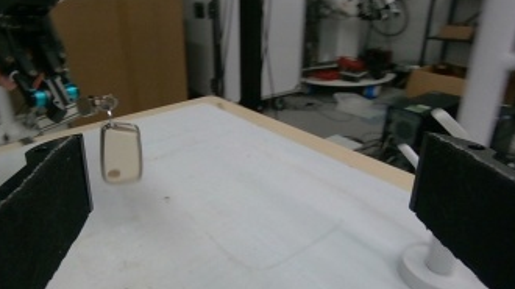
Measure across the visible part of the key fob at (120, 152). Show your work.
Actual size ≈ 3.5 cm
Endpoints: (102, 153), (141, 151)
Apparent size = √((141 − 102)² + (153 − 151)²) = 39 px
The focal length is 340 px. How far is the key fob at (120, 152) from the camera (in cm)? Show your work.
Depth = focal length × actual size / apparent size = 340 × 3.5 / 39 = 30.5 cm
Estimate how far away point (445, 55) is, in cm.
285.1
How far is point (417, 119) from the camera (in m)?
1.45
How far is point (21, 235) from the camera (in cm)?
6.1
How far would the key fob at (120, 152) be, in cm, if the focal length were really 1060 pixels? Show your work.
Depth = focal length × actual size / apparent size = 1060 × 3.5 / 39 = 95.1 cm
